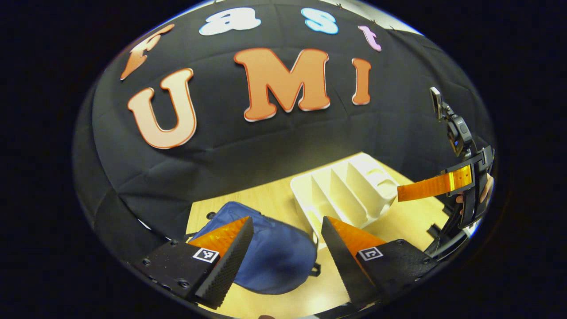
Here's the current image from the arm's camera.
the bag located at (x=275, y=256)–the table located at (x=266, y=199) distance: 0.301 m
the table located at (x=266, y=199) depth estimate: 0.581 m
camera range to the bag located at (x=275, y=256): 0.307 m
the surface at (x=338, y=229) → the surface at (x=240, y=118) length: 0.459 m
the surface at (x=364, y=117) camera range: 0.582 m
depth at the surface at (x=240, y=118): 0.448 m
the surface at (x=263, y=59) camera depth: 0.344 m
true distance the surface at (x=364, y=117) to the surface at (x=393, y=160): 0.578 m
